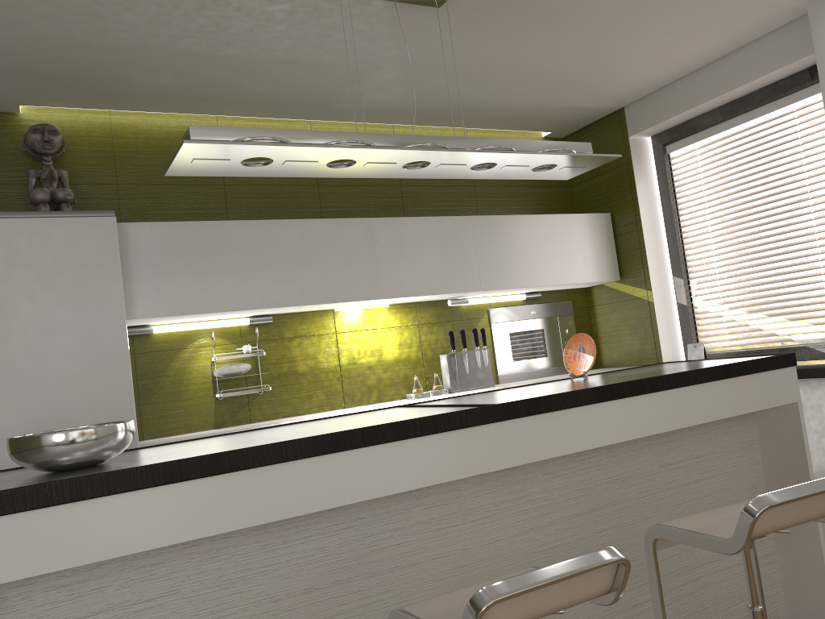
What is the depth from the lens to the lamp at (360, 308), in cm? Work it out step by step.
Edge pixels: (334, 309), (389, 306)
Physical size across the line of sight ~ 30.6 cm
Size in the image = sqrt((389 - 334)**2 + (309 - 306)**2) = 55 px
Focal length ~ 710 px
Depth = focal length * physical size / size in the image = 710 * 30.6 / 55 = 395.0 cm
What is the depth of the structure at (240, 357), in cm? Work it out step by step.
Edge pixels: (213, 331), (223, 399)
Physical size across the line of sight ~ 34.3 cm
Size in the image = sqrt((223 - 213)**2 + (399 - 331)**2) = 69 px
Depth = focal length * physical size / size in the image = 710 * 34.3 / 69 = 352.9 cm
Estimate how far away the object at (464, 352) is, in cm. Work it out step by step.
Edge pixels: (462, 329), (467, 373)
Physical size across the line of sight ~ 25.5 cm
Size in the image = sqrt((467 - 462)**2 + (373 - 329)**2) = 44 px
Depth = focal length * physical size / size in the image = 710 * 25.5 / 44 = 411.5 cm
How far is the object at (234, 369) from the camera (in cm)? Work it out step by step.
Edge pixels: (213, 374), (251, 366)
Physical size across the line of sight ~ 19.0 cm
Size in the image = sqrt((251 - 213)**2 + (374 - 366)**2) = 39 px
Depth = focal length * physical size / size in the image = 710 * 19.0 / 39 = 345.9 cm
